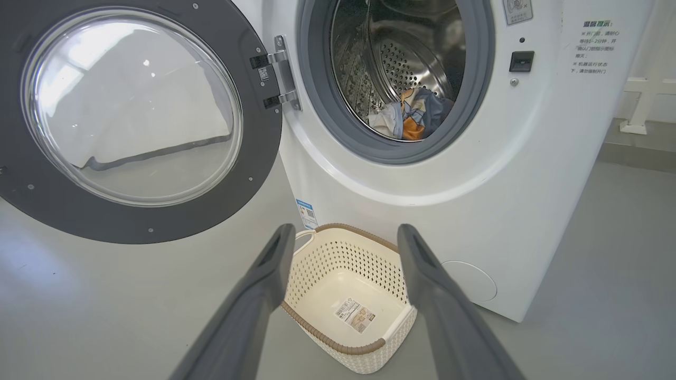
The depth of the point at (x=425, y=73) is 65.2 centimeters.
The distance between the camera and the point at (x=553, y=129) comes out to 26.8 centimeters.
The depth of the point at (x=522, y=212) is 33.6 centimeters.
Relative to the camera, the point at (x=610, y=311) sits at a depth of 45.1 centimeters.
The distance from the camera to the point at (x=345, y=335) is 49.6 centimeters.
